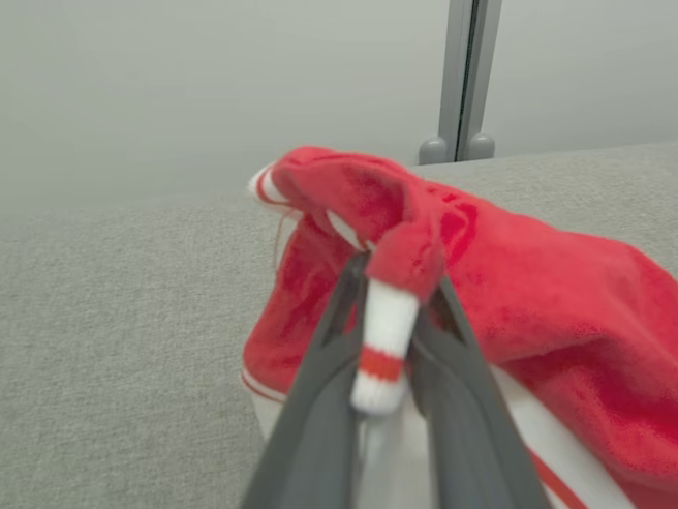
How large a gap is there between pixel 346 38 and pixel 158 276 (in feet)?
1.325

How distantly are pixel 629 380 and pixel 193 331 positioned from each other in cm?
20.4

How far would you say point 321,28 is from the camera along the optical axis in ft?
1.883

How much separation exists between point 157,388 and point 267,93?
0.455 meters

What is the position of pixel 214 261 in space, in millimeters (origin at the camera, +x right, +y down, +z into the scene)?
(-72, 4, 307)

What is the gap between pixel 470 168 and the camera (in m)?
0.395

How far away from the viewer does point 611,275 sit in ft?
0.392

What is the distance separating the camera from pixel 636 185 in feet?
1.147

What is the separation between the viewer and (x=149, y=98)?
0.604 metres

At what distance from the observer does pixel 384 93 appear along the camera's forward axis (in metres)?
0.631

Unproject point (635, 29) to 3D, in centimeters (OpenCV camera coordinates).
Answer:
(38.6, -29.6, 60.7)

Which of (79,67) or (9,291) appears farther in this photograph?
(79,67)

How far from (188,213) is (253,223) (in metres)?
0.050

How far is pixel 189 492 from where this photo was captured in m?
0.197

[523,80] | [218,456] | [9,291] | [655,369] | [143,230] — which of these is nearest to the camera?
[655,369]

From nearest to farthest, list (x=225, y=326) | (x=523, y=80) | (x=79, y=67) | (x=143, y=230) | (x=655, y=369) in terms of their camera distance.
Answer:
1. (x=655, y=369)
2. (x=225, y=326)
3. (x=143, y=230)
4. (x=79, y=67)
5. (x=523, y=80)

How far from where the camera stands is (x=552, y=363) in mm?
115

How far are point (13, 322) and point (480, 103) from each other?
0.568 meters

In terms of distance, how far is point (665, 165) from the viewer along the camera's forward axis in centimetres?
37.8

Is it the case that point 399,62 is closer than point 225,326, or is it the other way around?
point 225,326

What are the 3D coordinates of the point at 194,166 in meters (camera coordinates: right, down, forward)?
(-0.181, -0.111, 0.663)

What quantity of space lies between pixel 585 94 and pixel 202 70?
50.2 centimetres

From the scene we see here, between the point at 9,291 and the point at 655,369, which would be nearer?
the point at 655,369
